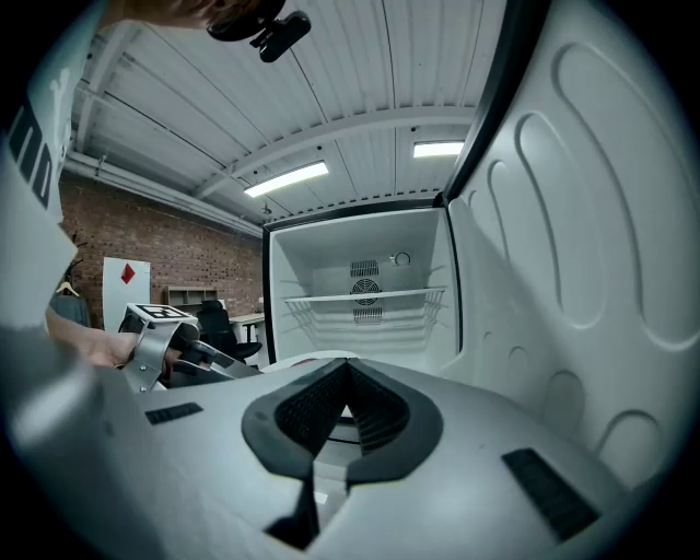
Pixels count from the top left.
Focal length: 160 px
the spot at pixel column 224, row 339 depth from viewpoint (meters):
1.68
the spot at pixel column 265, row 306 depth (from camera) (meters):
0.35
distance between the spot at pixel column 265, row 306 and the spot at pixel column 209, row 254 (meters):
3.21
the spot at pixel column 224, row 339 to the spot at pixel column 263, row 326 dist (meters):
1.59
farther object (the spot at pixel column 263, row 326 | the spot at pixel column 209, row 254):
spot at pixel column 263, row 326
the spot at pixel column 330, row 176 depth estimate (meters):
2.47
